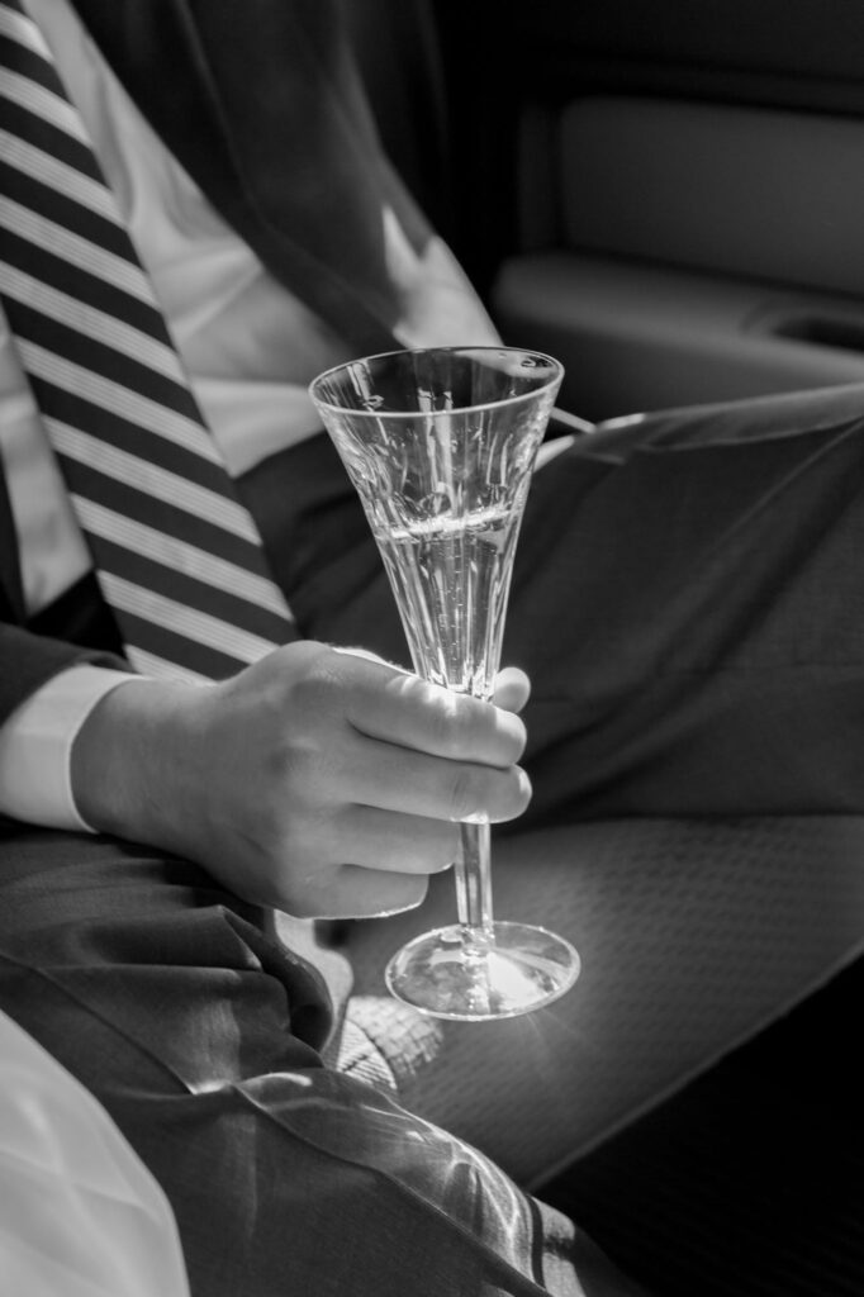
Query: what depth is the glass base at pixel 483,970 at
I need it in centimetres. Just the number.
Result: 83.4
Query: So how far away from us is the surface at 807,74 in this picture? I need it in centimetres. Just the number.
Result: 110.6
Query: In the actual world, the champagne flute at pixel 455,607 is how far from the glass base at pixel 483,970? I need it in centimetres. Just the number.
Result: 13.1
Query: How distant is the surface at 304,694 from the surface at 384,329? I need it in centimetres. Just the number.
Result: 25.7
